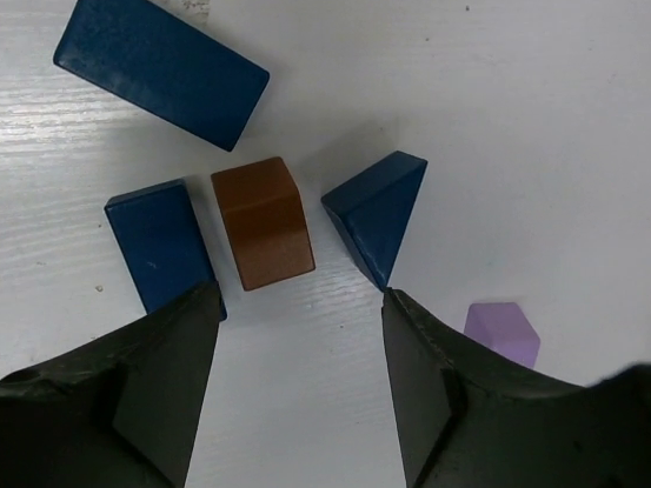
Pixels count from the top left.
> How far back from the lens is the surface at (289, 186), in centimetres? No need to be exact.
about 17 cm
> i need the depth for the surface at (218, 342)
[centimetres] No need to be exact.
about 21 cm
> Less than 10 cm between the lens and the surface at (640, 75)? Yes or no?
no
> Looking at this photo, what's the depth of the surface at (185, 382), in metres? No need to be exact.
about 0.11 m
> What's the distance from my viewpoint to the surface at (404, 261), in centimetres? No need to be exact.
about 23 cm
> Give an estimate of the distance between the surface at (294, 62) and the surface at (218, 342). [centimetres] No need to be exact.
about 13 cm
